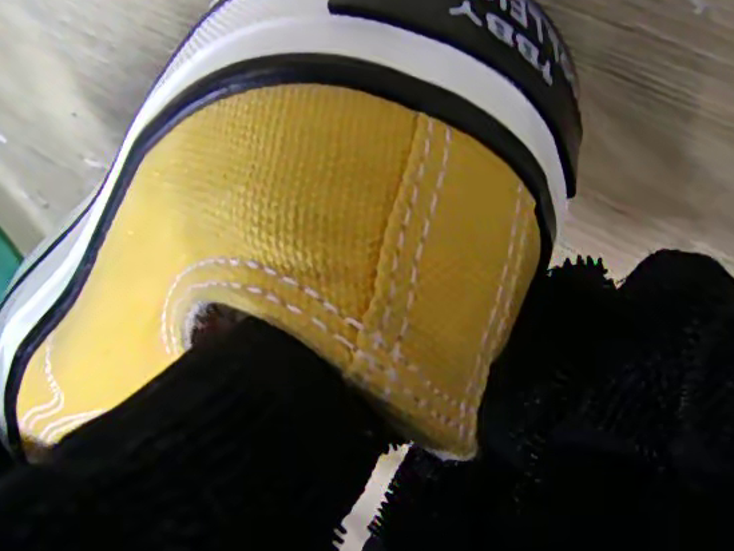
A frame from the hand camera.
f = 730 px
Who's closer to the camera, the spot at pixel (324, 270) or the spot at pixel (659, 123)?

spot at pixel (324, 270)

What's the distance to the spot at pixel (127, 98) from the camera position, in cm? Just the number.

22.2

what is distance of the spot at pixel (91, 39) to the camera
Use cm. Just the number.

21.1

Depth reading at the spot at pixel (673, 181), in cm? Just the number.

11.5

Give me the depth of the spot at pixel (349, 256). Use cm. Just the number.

7.6

